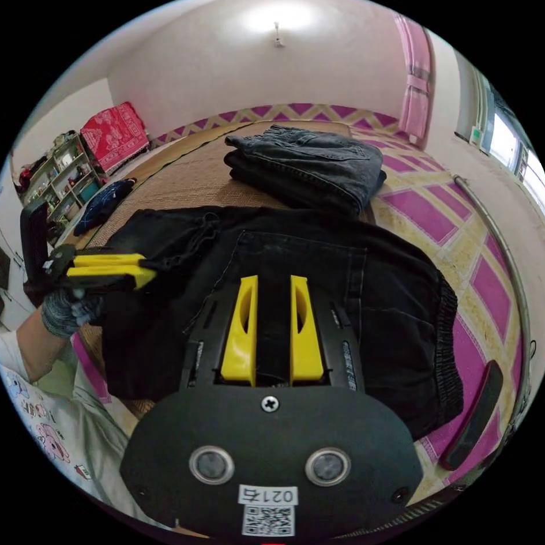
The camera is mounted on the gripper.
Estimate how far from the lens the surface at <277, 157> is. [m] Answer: Roughly 0.272 m
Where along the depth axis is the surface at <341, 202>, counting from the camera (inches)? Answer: Roughly 8.4 in
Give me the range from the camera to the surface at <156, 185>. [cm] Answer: Roughly 51.8 cm
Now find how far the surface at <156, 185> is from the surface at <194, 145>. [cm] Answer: Roughly 65.0 cm
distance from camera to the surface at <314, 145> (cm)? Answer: Roughly 31.3 cm
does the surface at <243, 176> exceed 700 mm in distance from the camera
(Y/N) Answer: N
